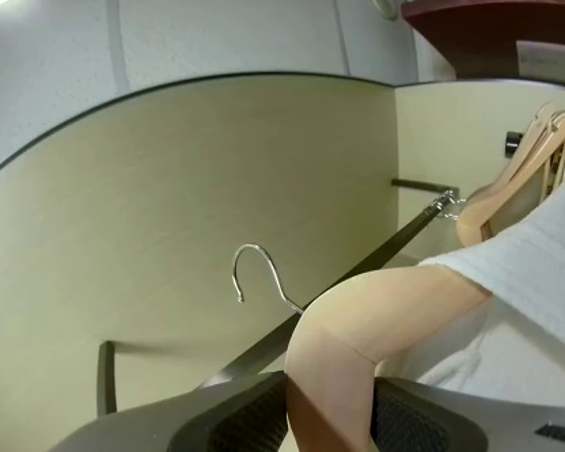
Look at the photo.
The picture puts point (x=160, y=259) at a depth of 298 millimetres.
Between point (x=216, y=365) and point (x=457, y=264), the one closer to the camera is point (x=457, y=264).
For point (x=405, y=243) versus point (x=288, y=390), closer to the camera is point (x=288, y=390).
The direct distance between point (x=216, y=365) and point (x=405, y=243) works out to 444 millimetres.
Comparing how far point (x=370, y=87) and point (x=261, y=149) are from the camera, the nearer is point (x=261, y=149).
